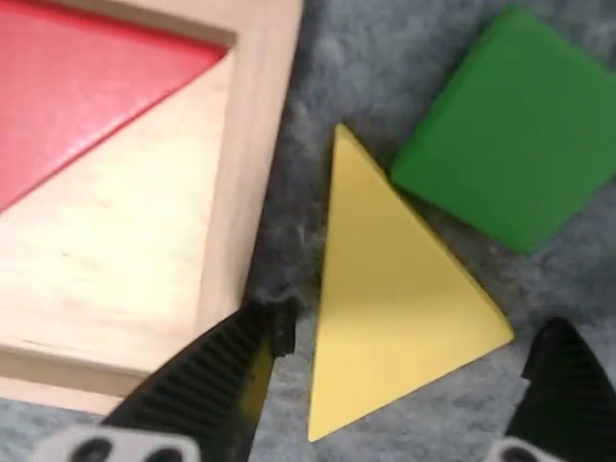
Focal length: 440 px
[request] What depth would a depth sensor at the camera report for the point at [108, 256]?
[reply] 11.1 centimetres
[request] depth of the green square at [510, 144]
[reply] 8.1 centimetres
[request] how much further back is the yellow triangle at [385, 308] compared to the point at [503, 48]
[reply] 3.2 centimetres
